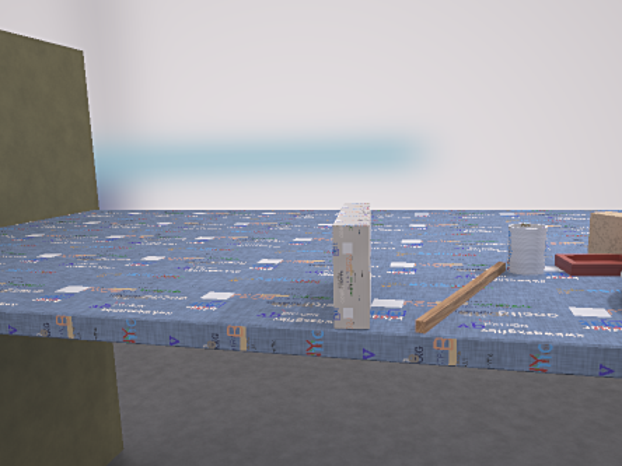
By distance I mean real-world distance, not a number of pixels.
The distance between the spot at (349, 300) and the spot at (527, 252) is 0.322 meters.
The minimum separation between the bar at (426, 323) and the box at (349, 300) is 0.043 meters.
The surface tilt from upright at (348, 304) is 0°.
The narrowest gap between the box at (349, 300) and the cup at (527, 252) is 0.191 meters.
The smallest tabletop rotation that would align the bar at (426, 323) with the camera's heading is 33°.
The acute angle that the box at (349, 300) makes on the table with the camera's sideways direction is 84°.
